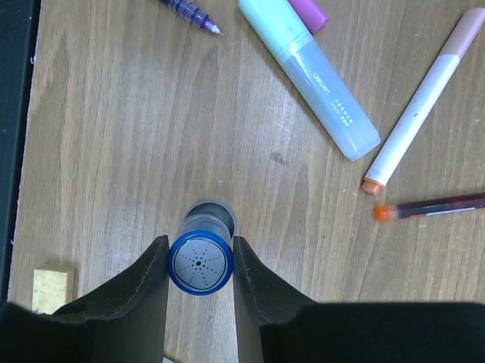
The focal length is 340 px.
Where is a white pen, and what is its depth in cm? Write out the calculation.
Position in the image: (397, 143)
Edge pixels: (414, 93), (433, 105)
Apparent size = √((433 − 414)² + (105 − 93)²) = 22 px
Actual size ≈ 1.3 cm
Depth = focal length × actual size ÷ apparent size = 340 × 1.3 ÷ 22 = 20.1 cm
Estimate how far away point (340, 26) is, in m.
0.20
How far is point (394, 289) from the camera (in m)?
0.22
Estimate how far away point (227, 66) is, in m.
0.21
